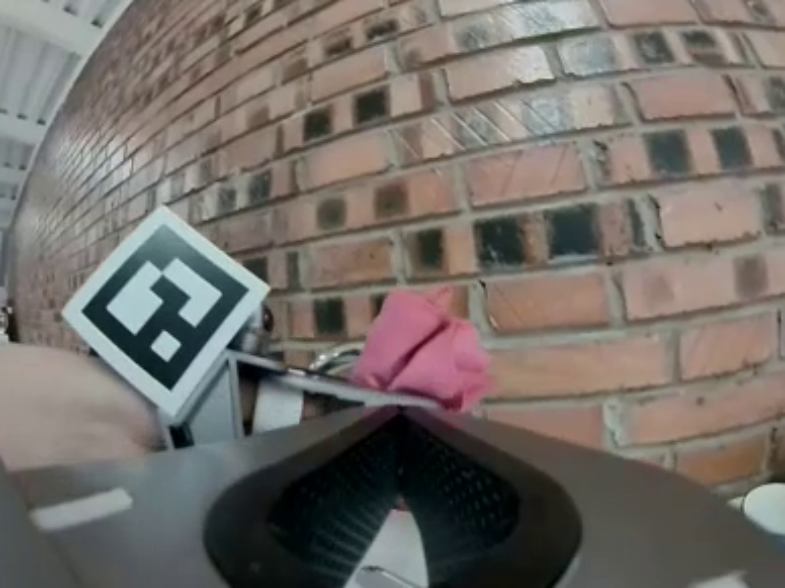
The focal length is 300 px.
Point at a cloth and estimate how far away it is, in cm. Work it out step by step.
Pixel: (425, 346)
Opposite edges: (370, 328), (487, 360)
Apparent span = √((487 − 370)² + (360 − 328)²) = 121 px
Real span ≈ 7.5 cm
Distance from the camera = focal length × real span / apparent span = 300 × 7.5 / 121 = 18.6 cm
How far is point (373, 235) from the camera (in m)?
0.328
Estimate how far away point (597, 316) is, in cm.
24.2
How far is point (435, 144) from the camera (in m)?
0.307
